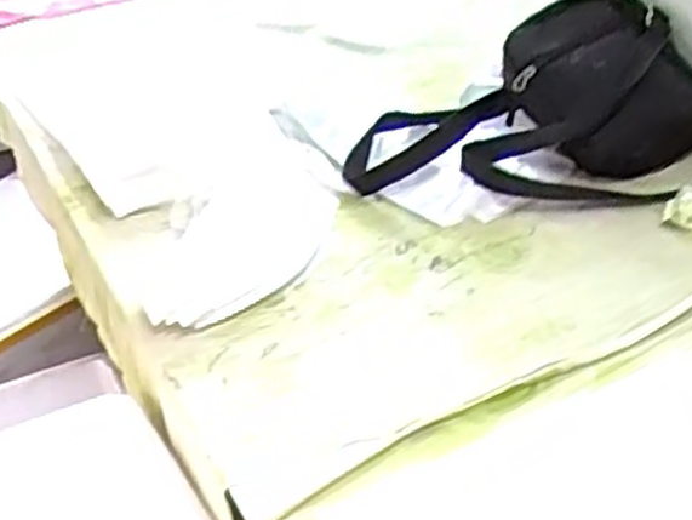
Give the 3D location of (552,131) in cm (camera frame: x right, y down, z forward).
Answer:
(18.5, -11.5, 82.1)

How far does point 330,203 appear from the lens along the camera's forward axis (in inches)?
35.44

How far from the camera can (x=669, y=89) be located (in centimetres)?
82.0

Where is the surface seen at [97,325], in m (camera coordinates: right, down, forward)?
(-0.265, 0.070, 0.988)

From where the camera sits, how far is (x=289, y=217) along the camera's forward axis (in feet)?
2.778

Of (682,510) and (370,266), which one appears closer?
(682,510)

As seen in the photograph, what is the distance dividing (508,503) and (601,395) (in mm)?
103

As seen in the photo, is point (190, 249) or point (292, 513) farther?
point (190, 249)

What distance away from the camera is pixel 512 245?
765 millimetres

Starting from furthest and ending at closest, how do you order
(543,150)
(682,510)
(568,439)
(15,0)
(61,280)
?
(15,0), (61,280), (543,150), (568,439), (682,510)

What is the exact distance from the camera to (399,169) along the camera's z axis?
0.843 metres

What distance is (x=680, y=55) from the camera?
0.832 meters

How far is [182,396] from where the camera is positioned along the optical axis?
66.5cm

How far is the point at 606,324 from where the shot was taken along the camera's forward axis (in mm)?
646

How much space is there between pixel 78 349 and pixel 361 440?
3.122ft

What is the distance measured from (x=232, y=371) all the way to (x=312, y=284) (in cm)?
11.2

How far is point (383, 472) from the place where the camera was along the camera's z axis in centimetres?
54.5

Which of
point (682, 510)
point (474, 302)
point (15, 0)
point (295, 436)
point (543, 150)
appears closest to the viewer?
point (682, 510)

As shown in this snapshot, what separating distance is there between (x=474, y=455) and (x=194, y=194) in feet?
1.495

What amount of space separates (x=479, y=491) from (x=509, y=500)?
1.7cm

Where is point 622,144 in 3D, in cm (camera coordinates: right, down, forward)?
(24.8, -10.3, 81.9)

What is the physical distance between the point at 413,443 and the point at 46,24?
1318 millimetres

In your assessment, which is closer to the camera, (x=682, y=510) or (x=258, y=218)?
(x=682, y=510)
